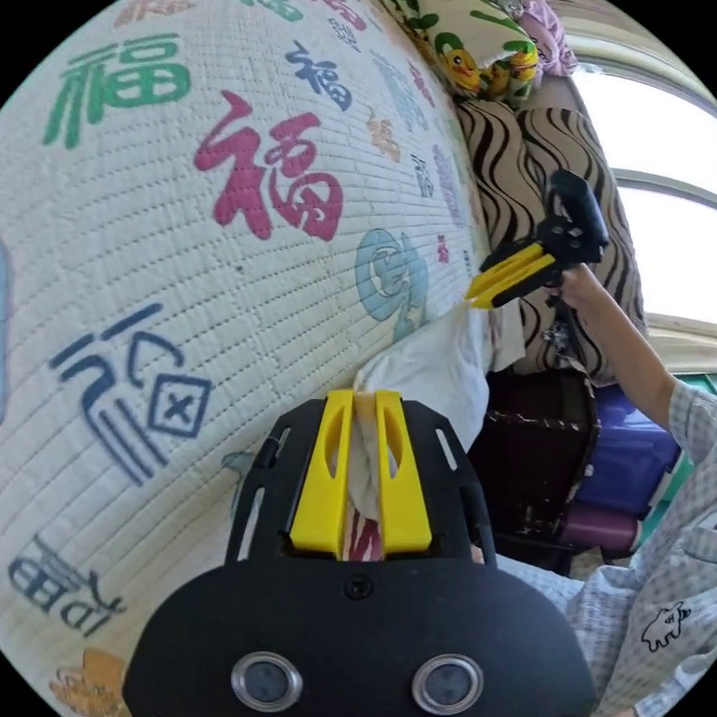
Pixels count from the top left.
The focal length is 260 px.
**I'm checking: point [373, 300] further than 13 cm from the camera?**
yep

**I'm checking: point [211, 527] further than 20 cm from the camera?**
nope

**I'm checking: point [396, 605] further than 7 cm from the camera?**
nope

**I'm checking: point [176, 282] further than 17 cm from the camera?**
nope

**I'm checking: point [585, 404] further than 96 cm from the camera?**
nope

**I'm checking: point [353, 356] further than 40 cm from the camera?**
nope

